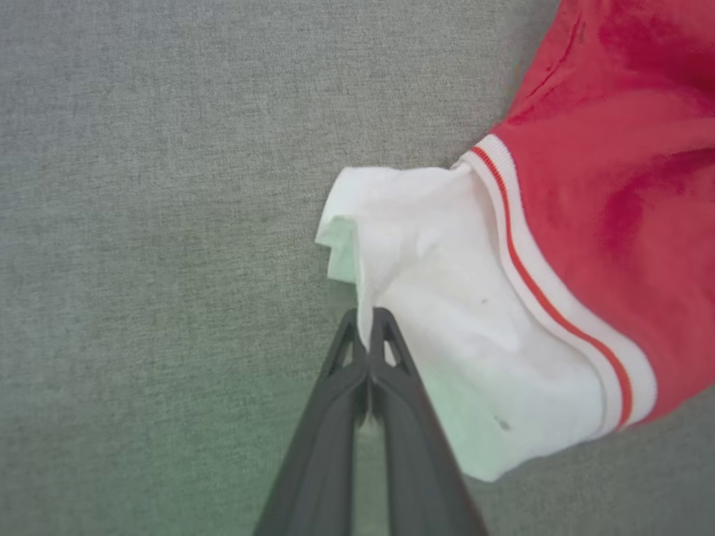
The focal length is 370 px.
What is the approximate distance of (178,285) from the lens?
5.04 inches

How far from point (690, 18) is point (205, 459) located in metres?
0.258

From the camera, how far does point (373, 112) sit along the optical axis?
0.147 meters

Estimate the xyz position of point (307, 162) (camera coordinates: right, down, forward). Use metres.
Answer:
(-0.019, -0.040, 0.140)

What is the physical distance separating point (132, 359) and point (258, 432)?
4.8 cm

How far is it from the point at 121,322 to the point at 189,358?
0.085 ft

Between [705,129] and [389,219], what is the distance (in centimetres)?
14.3

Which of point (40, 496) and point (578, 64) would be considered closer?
point (40, 496)

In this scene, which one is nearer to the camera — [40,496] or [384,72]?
[40,496]

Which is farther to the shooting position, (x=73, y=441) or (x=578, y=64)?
(x=578, y=64)

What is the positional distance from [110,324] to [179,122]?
7.8cm

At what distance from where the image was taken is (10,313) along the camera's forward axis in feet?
0.402

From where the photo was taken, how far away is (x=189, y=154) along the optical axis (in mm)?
138

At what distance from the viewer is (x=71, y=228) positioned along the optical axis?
5.08 inches

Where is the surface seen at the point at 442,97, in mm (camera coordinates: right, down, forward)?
(36, -72, 151)

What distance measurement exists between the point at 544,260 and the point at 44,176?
186mm

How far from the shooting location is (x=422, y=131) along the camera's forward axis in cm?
14.6

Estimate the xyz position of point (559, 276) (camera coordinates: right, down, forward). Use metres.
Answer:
(0.074, 0.003, 0.130)

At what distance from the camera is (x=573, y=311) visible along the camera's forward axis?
12.4cm

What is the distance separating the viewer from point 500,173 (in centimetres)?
13.6

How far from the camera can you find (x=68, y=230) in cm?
12.9
